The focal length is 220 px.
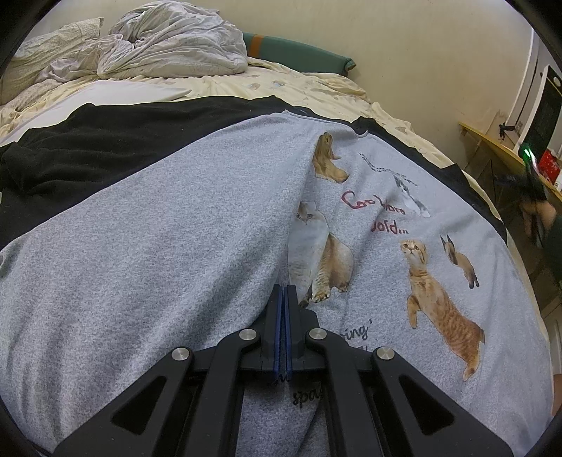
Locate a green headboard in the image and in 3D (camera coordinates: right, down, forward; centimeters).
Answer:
(299, 52), at (8.9, -89.1, 78.1)

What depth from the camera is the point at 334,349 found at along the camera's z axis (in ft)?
0.222

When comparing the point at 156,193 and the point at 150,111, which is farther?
the point at 150,111

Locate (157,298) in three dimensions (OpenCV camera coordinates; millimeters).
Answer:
(-57, 29, 86)

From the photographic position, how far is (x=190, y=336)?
7.9 centimetres

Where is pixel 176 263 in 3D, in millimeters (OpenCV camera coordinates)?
(-53, 14, 100)

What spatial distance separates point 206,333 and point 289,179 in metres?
0.117

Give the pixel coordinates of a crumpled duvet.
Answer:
(168, 46)

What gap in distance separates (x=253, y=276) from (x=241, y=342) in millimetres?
38

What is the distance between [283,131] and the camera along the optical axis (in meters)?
0.225

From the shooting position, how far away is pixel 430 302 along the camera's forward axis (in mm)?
125

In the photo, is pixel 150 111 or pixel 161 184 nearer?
pixel 161 184

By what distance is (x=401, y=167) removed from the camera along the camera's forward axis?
257mm

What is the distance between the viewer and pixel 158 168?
141mm

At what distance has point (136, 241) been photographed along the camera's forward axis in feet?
0.325

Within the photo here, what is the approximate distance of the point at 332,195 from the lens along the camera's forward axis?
17.2 centimetres

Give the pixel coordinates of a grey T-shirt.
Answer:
(158, 246)

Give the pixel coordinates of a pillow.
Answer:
[52,42]

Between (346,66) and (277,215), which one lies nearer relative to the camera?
(277,215)

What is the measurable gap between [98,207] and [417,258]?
0.235 metres

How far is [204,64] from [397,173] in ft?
2.149
